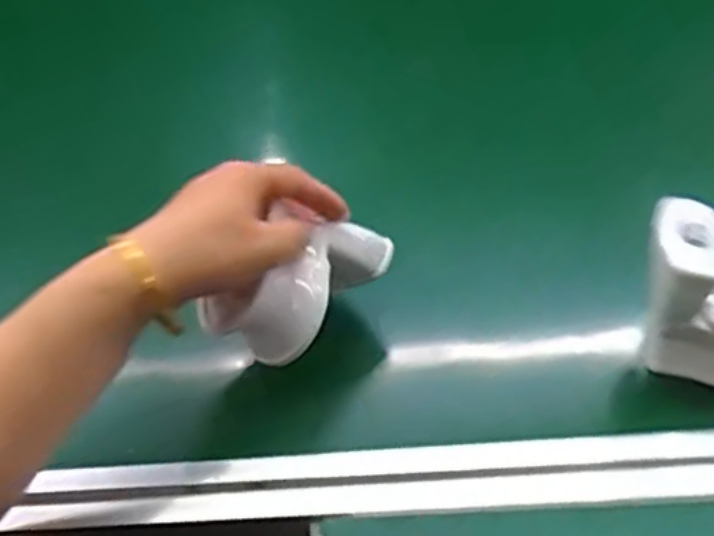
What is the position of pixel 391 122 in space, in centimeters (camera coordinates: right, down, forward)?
(5.7, -24.8, 142.4)

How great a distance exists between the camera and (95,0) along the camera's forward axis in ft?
3.43

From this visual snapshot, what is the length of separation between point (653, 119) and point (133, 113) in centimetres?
85.4

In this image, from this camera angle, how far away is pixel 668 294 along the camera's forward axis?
470 millimetres

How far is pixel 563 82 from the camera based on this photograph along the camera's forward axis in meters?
1.37

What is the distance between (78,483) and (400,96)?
41.34 inches

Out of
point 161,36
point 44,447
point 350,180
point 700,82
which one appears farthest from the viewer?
point 350,180

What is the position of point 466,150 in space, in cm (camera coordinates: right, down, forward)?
(19.1, -20.6, 146.3)

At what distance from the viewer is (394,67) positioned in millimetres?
1337

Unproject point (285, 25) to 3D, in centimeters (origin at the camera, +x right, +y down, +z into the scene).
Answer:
(-10.7, -35.8, 122.4)

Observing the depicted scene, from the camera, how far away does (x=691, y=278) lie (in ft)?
1.50

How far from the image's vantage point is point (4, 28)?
3.650 ft

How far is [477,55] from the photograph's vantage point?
1.33 metres

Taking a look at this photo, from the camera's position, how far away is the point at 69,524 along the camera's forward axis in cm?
43.6

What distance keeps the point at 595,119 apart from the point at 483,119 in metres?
0.19

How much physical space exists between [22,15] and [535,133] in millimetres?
840

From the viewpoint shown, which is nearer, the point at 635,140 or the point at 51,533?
the point at 51,533

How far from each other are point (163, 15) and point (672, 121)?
2.783ft

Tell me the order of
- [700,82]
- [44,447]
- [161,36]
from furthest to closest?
[700,82] > [161,36] > [44,447]

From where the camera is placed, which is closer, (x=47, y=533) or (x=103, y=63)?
(x=47, y=533)

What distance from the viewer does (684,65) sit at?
1329mm

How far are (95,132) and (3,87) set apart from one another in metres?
0.15

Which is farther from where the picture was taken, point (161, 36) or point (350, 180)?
point (350, 180)
